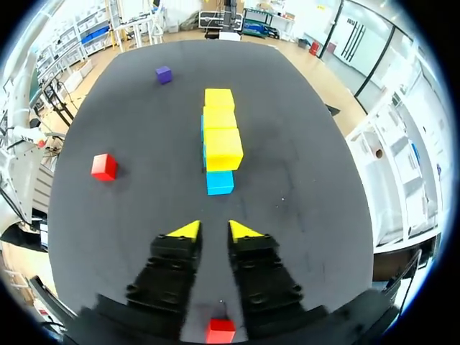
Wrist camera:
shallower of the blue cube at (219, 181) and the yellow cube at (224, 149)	The yellow cube
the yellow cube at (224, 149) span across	3.0 cm
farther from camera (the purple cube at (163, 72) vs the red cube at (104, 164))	The purple cube
